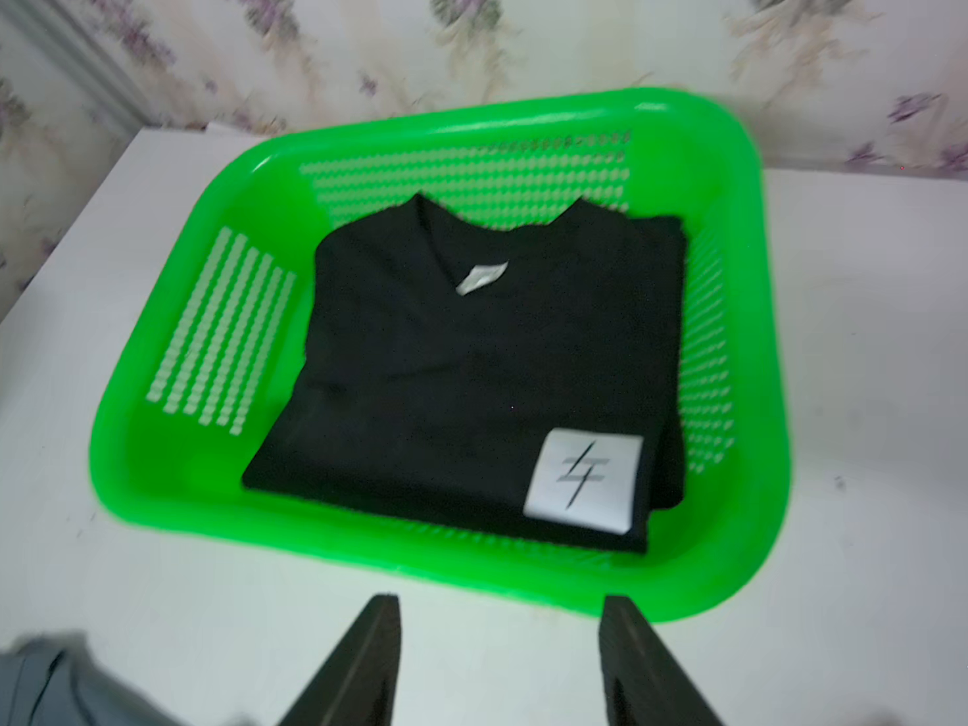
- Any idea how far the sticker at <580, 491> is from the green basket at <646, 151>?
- Approximately 19.7 centimeters
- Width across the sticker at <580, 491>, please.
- Approximately 4.8 centimeters
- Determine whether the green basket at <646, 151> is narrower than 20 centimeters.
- Nope
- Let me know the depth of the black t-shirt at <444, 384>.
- Approximately 29.5 centimeters
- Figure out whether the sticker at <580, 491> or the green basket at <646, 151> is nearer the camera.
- The sticker
